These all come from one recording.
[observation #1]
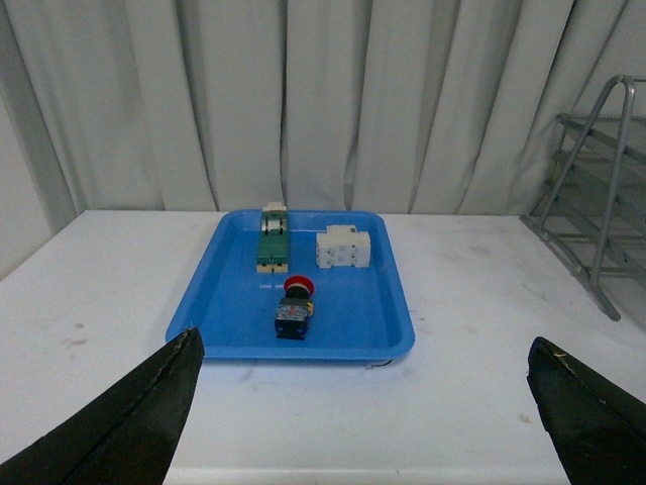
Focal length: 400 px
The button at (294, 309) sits 370 mm from the gripper's fingertips.
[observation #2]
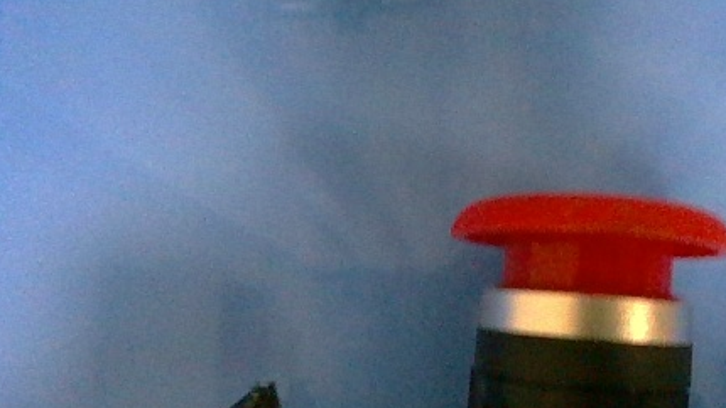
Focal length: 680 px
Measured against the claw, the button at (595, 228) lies right.
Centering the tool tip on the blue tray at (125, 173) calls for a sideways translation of 66 mm left.
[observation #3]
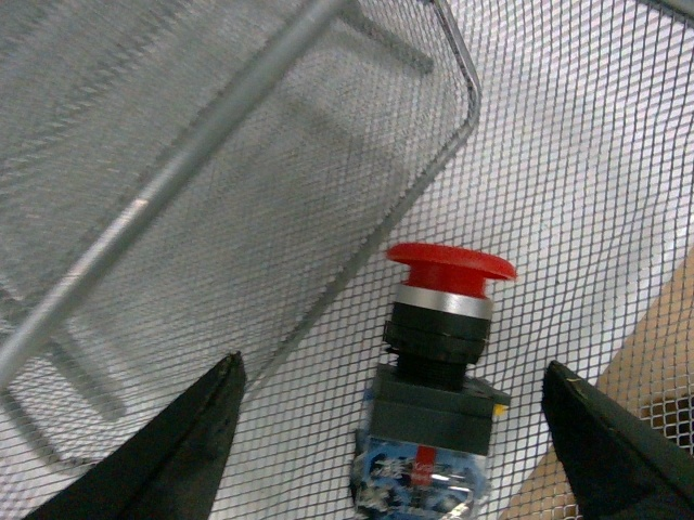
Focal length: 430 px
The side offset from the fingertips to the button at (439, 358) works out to 16 mm right.
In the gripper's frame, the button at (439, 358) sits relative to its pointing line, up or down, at 9 mm down.
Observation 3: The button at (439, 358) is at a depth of 115 mm.
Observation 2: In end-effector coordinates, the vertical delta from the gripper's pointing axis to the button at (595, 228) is 30 mm up.
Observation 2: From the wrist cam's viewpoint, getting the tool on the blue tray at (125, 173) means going up.
